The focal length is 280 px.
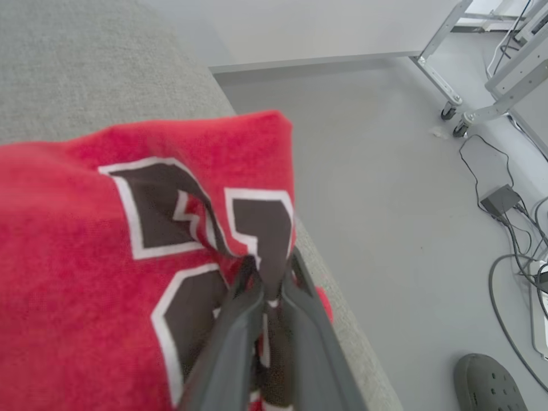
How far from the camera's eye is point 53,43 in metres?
0.20

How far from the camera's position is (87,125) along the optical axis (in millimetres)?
172

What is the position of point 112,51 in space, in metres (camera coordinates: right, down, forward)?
(-0.132, -0.127, 0.222)

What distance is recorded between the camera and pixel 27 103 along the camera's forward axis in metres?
0.17

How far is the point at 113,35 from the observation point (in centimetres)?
23.2

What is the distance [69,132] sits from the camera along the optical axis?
16.6cm

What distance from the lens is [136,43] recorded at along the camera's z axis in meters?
0.23

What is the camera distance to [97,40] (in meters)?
0.22

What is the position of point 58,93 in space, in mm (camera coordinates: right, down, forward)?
(-143, -74, 178)

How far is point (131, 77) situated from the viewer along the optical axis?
0.21 metres

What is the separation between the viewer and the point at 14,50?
0.614 feet
